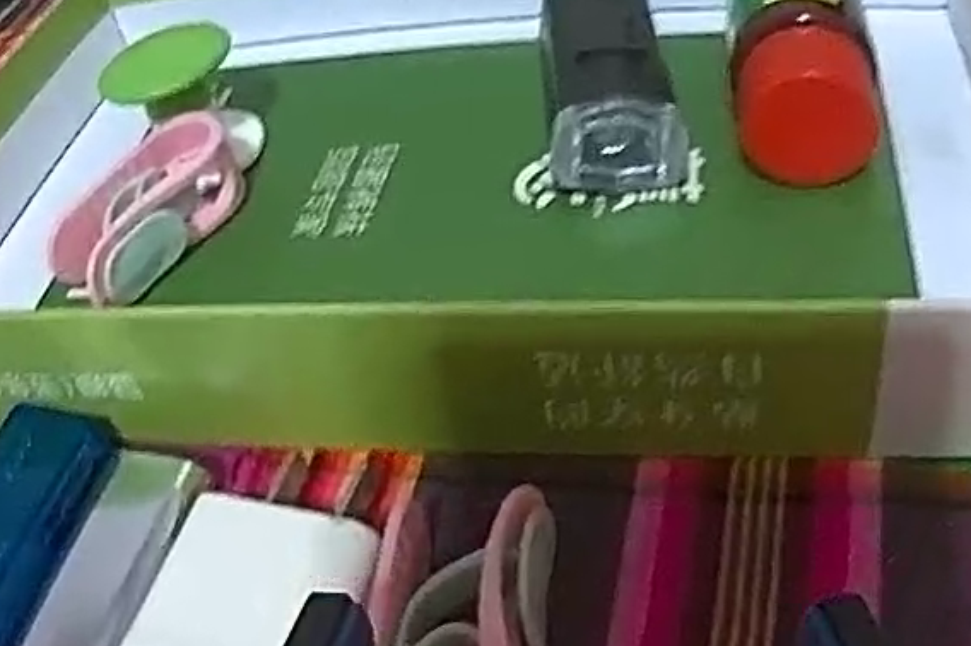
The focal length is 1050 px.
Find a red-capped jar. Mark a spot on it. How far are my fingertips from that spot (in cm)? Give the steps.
Where the fingertips would meet: pixel (584, 644), depth ≈ 12.9 cm
Red-capped jar: pixel (797, 29), depth ≈ 19.6 cm
Ahead = object depth − fingertip depth = 19.6 − 12.9 = 6.7 cm
Right of the fingertips ≈ 4.2 cm
Down from the fingertips ≈ -10.0 cm
Straight-line distance = √(ahead² + right² + down²) = √(6.7² + 4.2² + (-10.0)²) = 12.7 cm
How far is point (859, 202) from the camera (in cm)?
20.3
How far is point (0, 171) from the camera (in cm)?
23.2
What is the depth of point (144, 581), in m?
0.155
